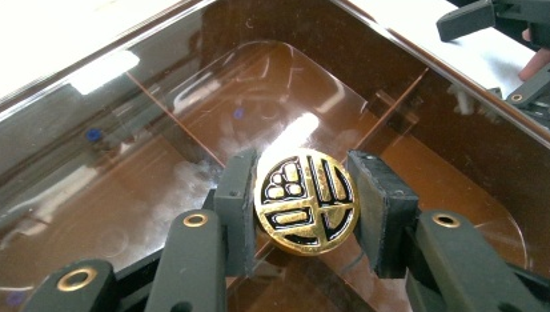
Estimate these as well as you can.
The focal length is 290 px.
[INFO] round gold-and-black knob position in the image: <305, 200>
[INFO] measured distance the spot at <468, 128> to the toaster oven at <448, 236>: Not in the image.
